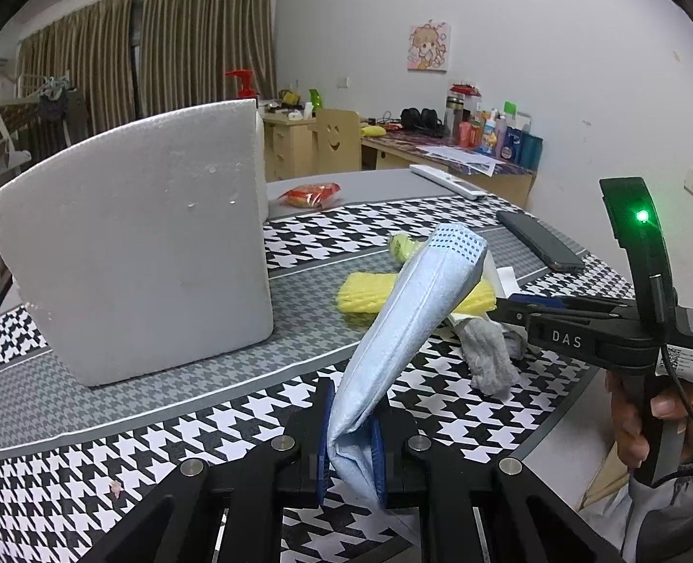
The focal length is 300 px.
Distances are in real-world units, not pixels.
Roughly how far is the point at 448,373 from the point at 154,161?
21.7 cm

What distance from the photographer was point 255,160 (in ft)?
0.45

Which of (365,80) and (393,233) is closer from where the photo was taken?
(393,233)

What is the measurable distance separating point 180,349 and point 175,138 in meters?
0.13

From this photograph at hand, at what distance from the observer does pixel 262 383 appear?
0.18m

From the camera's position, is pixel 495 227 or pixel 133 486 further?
pixel 495 227

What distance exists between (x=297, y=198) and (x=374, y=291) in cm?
24.0

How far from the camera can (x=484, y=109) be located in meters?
1.10

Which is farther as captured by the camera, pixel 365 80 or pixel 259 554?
pixel 365 80

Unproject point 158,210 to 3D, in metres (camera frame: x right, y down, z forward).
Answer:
(-0.093, -0.037, 0.124)

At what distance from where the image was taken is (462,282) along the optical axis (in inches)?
3.57

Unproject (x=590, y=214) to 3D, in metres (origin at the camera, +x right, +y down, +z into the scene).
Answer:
(0.923, -0.282, 0.833)

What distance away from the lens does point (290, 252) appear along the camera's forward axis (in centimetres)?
31.2

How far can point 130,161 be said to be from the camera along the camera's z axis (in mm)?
104

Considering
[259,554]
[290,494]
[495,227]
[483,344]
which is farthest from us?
[495,227]

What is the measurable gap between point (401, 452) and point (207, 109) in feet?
0.50

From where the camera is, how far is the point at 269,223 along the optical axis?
1.221 feet

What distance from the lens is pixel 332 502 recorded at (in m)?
0.12

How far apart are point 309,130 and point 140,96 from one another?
2567mm

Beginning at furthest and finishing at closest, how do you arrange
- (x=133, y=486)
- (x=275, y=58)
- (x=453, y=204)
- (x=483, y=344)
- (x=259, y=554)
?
1. (x=275, y=58)
2. (x=453, y=204)
3. (x=483, y=344)
4. (x=133, y=486)
5. (x=259, y=554)

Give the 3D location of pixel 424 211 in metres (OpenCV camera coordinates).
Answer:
(0.115, -0.105, 0.429)

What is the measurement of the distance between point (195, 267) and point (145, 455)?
0.392ft

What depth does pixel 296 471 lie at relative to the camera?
2.48 inches
